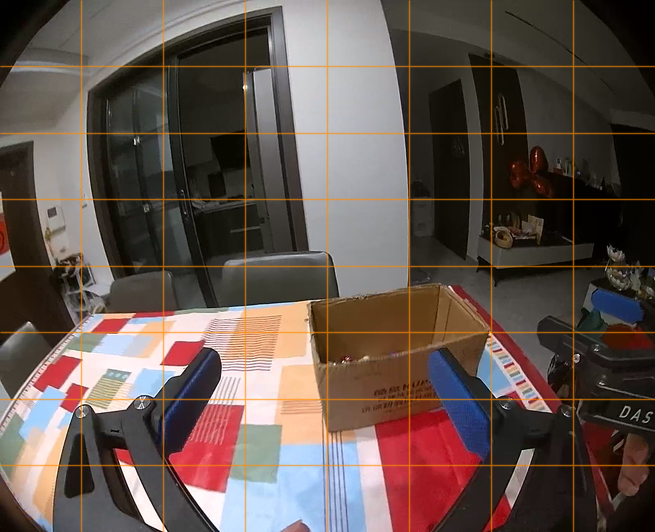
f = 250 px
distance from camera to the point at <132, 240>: 4.9 feet
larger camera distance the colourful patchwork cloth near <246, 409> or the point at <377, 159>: the point at <377, 159>
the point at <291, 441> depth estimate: 1.0 feet
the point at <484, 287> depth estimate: 6.6 feet
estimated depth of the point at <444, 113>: 7.6 feet
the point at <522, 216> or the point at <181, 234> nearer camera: the point at <181, 234>
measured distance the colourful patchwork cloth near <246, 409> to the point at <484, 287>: 7.6 feet
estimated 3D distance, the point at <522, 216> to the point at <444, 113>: 5.0 feet
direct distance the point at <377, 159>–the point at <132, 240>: 5.9 feet
